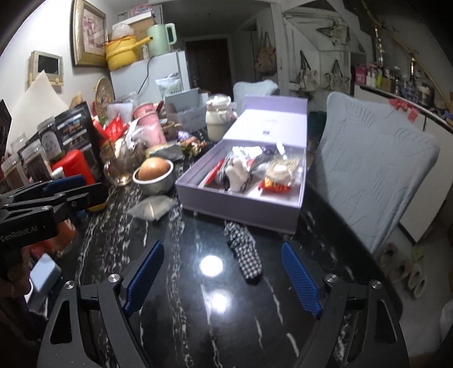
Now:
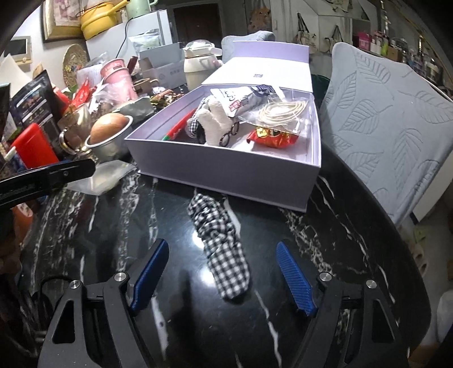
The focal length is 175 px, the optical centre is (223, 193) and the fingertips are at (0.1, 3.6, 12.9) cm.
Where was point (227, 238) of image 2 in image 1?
[249, 246]
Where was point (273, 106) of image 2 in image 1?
[276, 163]
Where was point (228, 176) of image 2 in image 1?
[247, 212]
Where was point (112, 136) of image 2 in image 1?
[159, 177]
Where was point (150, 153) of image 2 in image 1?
[192, 195]
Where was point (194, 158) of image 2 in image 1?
[224, 201]
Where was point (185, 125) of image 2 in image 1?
[215, 175]
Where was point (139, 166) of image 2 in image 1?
[181, 202]
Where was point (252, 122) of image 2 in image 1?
[261, 175]
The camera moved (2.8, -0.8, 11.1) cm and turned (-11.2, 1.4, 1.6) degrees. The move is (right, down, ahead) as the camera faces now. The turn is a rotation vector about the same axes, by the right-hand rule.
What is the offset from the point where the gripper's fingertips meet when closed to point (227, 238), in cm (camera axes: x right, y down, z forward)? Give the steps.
Same point in image 1: (249, 246)
Lens distortion: too large to triangulate
Depth by eye ≈ 12.9 cm
Right of the camera = (x − centre x) × depth / focal length = (227 − 223) × 12.9 / 175 = 0.3 cm
Down from the camera = (y − centre y) × depth / focal length = (238 − 193) × 12.9 / 175 = 3.3 cm
From the fingertips = (right, down, depth) − fingertips = (0.3, 3.3, 12.9) − (0.1, 3.6, 12.9) = (0.2, -0.3, 0.0) cm
Between the fingers? yes
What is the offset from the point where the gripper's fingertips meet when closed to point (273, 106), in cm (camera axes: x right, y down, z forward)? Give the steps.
Same point in image 1: (276, 163)
Lens distortion: too large to triangulate
Depth by eye ≈ 21.0 cm
Right of the camera ≈ 6.9 cm
Down from the camera ≈ -11.9 cm
From the fingertips = (right, down, depth) − fingertips = (6.9, -11.9, 21.0) − (0.1, 3.6, 12.9) = (6.8, -15.5, 8.1) cm
Between the fingers? no
